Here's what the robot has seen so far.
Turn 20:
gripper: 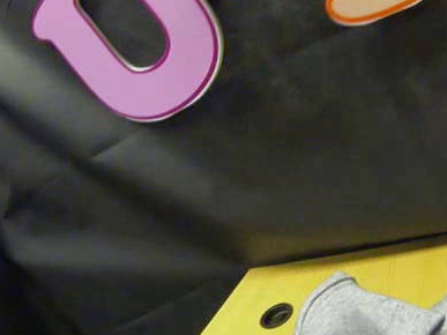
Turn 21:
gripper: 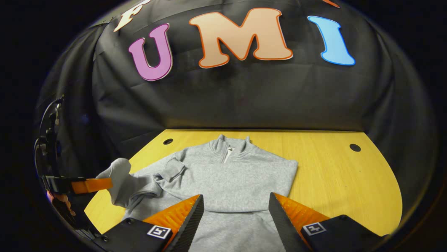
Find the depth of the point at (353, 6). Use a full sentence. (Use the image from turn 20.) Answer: Measured from the camera, the point at (353, 6) is 34.7 cm away.
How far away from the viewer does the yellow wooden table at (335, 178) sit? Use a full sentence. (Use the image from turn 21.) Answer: The yellow wooden table at (335, 178) appears at a camera distance of 25.1 cm.
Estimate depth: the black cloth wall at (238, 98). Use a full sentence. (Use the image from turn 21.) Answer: The distance from the camera to the black cloth wall at (238, 98) comes out to 54.3 cm.
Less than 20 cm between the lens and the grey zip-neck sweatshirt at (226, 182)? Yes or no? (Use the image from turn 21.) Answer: no
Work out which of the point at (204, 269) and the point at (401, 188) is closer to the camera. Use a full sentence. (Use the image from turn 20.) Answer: Of the point at (204, 269) and the point at (401, 188), the camera is closer to the point at (401, 188).
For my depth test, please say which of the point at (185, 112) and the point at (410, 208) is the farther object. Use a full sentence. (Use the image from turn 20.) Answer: Seen from the camera, of the point at (185, 112) and the point at (410, 208) the further one is the point at (185, 112).
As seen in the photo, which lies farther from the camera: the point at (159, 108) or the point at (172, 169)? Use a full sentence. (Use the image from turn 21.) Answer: Ranking the point at (159, 108) and the point at (172, 169) by depth, the farther comes out as the point at (159, 108).
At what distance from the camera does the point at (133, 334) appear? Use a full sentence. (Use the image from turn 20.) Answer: By my estimate, the point at (133, 334) is 65.6 cm from the camera.
